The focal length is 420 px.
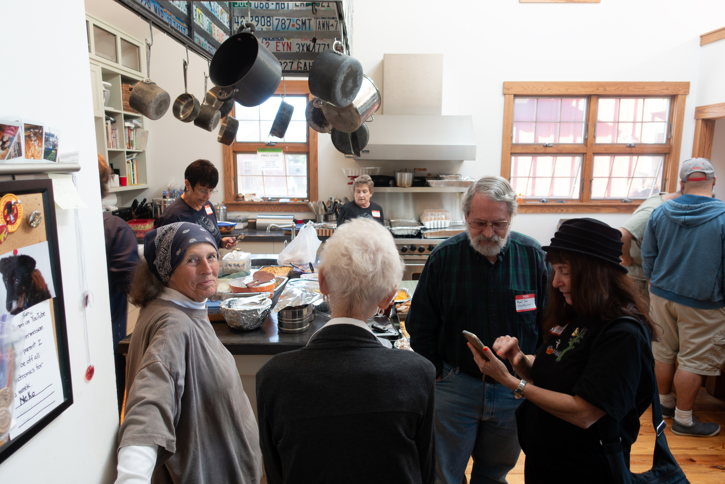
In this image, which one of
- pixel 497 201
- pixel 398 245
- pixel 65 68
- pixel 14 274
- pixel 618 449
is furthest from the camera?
pixel 398 245

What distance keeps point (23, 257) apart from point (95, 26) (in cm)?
391

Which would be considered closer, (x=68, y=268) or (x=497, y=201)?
(x=68, y=268)

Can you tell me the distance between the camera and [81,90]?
1073mm

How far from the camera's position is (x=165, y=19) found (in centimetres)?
216

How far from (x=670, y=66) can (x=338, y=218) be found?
4.18m

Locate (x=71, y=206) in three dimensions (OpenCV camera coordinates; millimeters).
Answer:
(-684, -83, 987)

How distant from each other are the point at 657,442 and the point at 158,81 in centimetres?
545

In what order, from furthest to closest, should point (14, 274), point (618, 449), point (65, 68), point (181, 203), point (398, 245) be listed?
point (398, 245), point (181, 203), point (618, 449), point (65, 68), point (14, 274)

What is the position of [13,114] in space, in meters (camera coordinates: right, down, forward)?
(-0.69, -0.25, 0.83)

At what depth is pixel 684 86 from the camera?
4777mm

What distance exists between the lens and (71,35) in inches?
40.6

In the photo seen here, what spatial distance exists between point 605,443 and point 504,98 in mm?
4485

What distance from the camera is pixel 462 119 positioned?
15.1ft

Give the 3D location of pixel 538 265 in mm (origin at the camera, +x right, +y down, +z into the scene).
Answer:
(736, 99, 1757)

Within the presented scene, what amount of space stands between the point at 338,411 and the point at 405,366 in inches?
7.4

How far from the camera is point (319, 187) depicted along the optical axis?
518cm

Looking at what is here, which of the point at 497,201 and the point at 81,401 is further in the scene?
the point at 497,201

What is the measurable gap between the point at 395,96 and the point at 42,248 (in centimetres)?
420

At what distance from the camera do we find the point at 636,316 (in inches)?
47.8

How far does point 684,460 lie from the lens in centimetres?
253

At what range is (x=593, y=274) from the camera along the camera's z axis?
1.26 m

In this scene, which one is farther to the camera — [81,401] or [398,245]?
[398,245]
